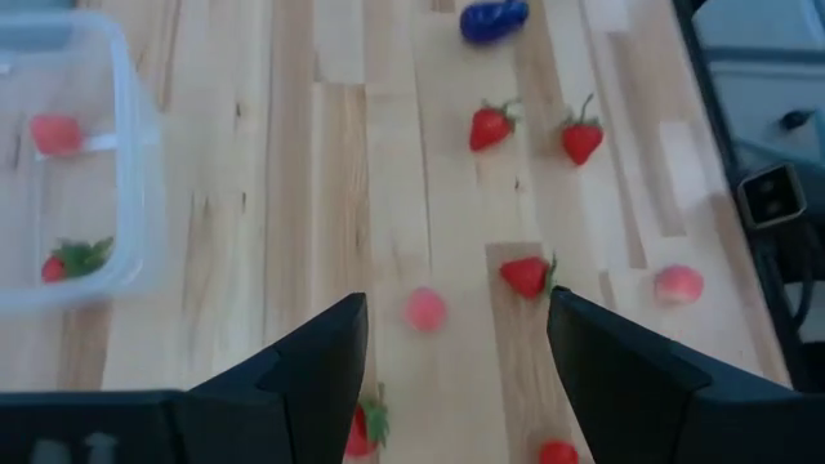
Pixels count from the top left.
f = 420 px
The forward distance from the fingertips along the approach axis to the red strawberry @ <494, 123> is 24 centimetres.
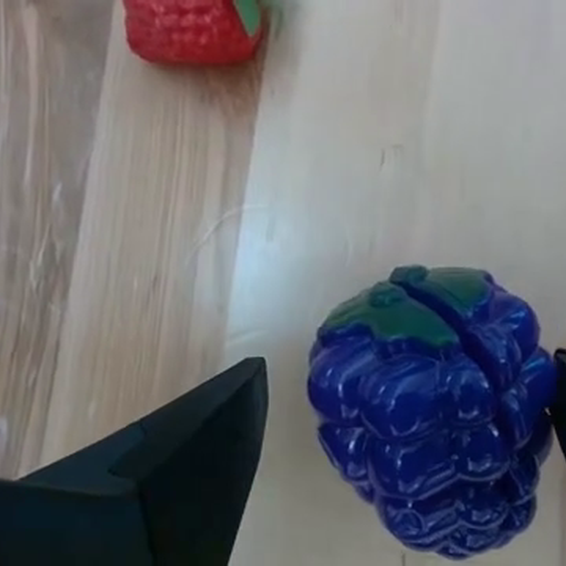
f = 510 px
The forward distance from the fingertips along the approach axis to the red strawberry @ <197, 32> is 3 centimetres.
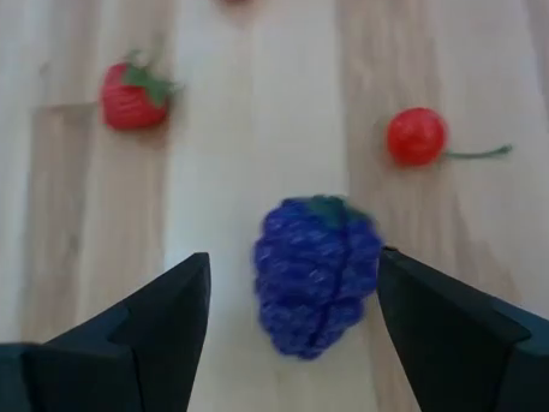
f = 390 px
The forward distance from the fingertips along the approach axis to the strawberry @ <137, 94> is 9 centimetres.
